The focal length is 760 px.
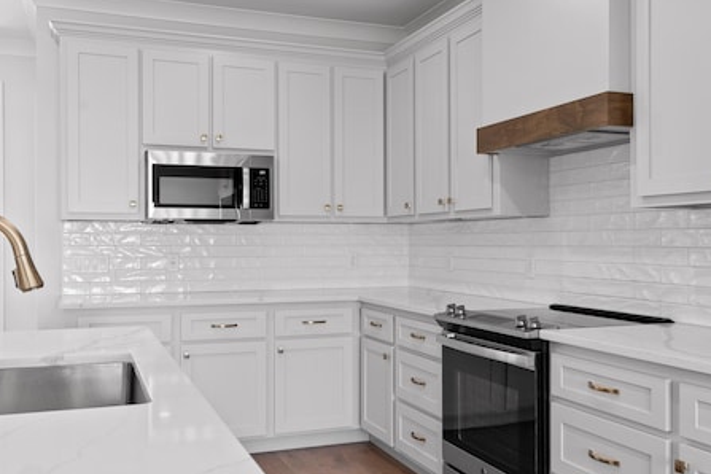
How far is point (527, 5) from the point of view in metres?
3.08

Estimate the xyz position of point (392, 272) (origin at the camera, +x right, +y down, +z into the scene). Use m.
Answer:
(0.25, 0.25, 5.21)

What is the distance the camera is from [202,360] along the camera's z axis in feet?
13.7

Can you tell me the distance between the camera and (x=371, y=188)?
15.9ft

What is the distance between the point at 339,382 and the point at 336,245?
1018 mm

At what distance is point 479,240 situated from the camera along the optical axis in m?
4.30

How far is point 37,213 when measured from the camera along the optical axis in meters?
4.41

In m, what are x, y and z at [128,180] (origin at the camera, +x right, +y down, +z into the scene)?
(-1.29, -0.32, 4.31)

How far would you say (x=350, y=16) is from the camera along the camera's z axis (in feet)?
15.6

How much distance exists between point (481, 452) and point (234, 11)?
3.00 m

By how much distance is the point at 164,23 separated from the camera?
4507 millimetres

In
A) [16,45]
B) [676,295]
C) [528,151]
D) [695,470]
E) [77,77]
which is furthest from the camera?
[16,45]

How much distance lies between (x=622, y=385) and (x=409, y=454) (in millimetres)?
1783

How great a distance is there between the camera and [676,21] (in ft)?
7.92

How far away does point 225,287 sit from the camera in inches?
189

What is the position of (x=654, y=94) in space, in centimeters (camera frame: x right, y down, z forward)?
(100, -48, 251)

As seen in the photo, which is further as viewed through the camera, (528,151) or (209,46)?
(209,46)

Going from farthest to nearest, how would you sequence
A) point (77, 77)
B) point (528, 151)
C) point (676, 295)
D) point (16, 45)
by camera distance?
point (16, 45)
point (77, 77)
point (528, 151)
point (676, 295)

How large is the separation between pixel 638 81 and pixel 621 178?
2.24 feet

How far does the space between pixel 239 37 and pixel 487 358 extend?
2.65 m

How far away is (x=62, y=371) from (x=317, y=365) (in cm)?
250

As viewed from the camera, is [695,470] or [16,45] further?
[16,45]

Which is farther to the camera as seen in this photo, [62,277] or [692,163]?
[62,277]
